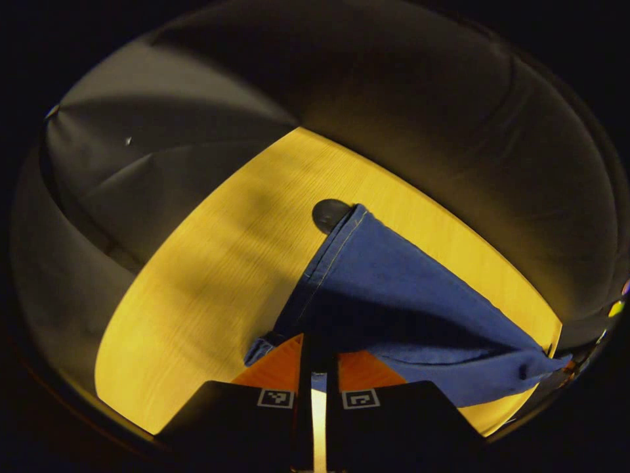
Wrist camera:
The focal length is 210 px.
Give a pixel on a yellow wooden bench, and its distance along the optical axis in millimetres.
Answer:
210,288, 179 mm
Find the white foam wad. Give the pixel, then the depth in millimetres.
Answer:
Not in view
